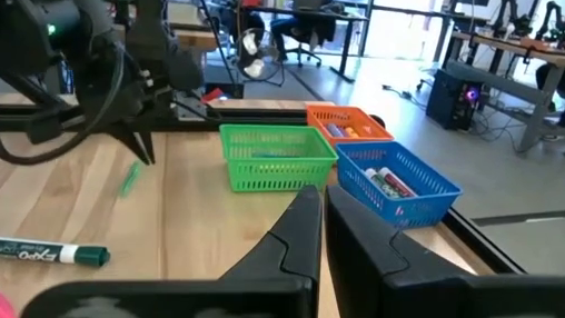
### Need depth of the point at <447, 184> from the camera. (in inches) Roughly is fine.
18 inches.

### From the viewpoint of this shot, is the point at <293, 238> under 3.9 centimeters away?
No.

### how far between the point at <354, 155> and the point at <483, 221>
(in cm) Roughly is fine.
178 centimeters.

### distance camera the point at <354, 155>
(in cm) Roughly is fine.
54 centimeters.

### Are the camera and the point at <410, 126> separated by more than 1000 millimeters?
Yes.

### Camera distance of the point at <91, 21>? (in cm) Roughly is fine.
33 centimeters.

